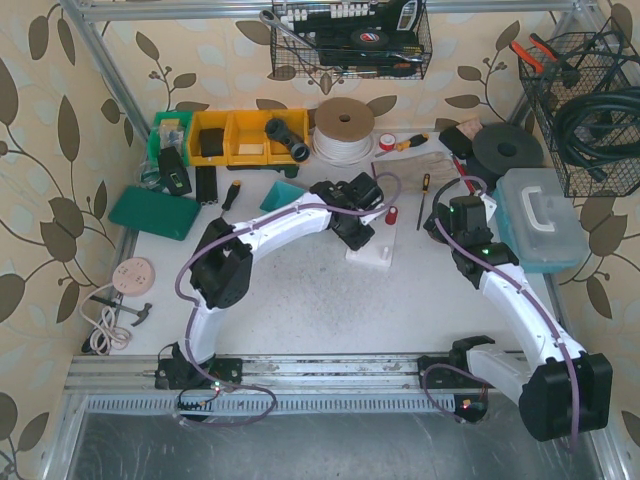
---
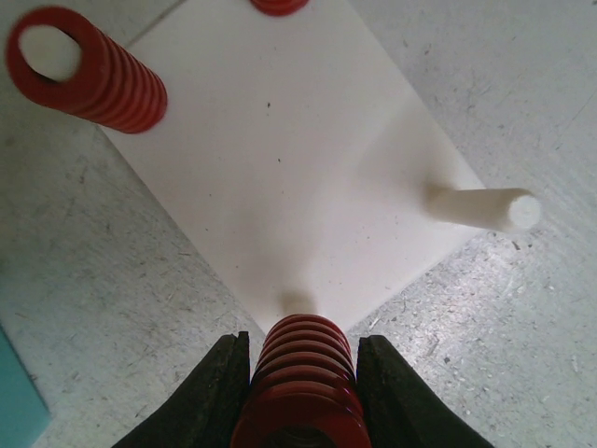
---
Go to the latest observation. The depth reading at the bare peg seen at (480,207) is 123 millimetres.
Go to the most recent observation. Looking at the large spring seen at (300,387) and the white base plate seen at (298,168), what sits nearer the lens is the large spring.
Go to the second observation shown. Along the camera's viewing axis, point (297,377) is 82 millimetres out.
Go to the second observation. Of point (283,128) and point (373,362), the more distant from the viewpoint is point (283,128).
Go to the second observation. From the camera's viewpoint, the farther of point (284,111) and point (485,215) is point (284,111).
